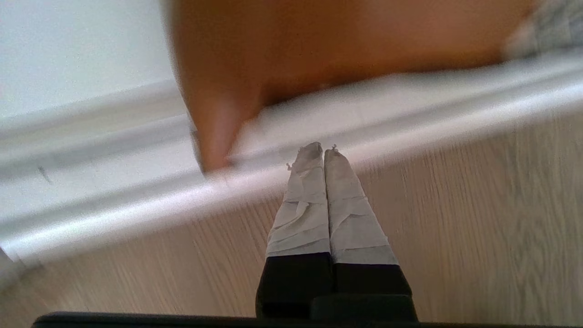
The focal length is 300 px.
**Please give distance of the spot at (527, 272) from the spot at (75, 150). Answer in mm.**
~570 mm

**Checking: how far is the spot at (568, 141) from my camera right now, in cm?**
That's 39.4 cm.

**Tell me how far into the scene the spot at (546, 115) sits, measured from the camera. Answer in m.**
Depth: 0.378 m.

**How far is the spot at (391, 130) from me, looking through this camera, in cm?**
The spot at (391, 130) sits about 26.4 cm away.

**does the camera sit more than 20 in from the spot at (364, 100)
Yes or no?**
No.

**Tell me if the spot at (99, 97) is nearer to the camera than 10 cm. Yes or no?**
No.

